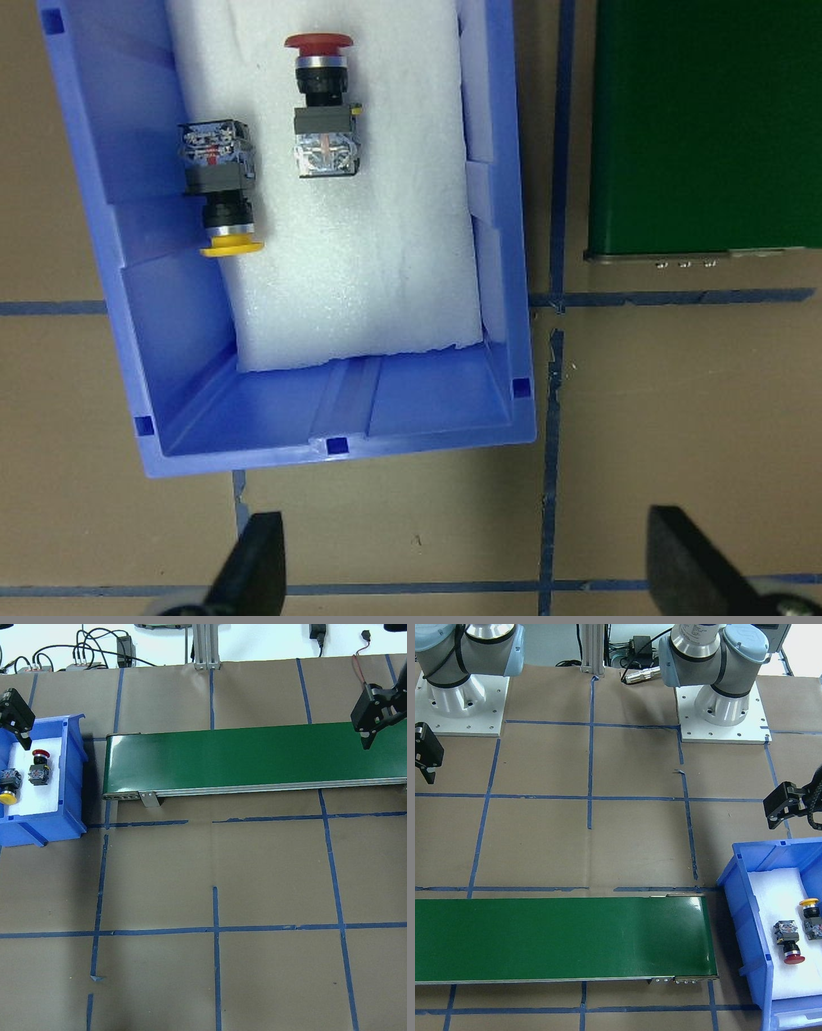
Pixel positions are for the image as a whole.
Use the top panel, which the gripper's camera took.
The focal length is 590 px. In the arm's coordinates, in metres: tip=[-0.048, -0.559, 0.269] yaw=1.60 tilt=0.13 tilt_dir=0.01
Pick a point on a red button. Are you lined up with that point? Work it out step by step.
Red button: pixel (322, 108)
Where the gripper would land: (433, 310)
Offset right in the image ~ -0.063 m
Offset up in the image ~ 0.127 m
Image right, in the arm's axes = (cos(yaw), sin(yaw)) = (cos(1.60), sin(1.60)) = (-0.029, 1.000)
Image up, in the arm's axes = (-sin(yaw), cos(yaw)) = (-1.000, -0.029)
Move = offset right * image right + offset up * image up = -0.063 * (-0.029, 1.000) + 0.127 * (-1.000, -0.029) = (-0.125, -0.067) m
Goal = tip + move = (-0.048, -0.559) + (-0.125, -0.067) = (-0.173, -0.626) m
Length of the move = sqrt((-0.125)**2 + (-0.067)**2) = 0.142 m
Lined up (within 0.02 m)? 0.142 >= 0.02, so no
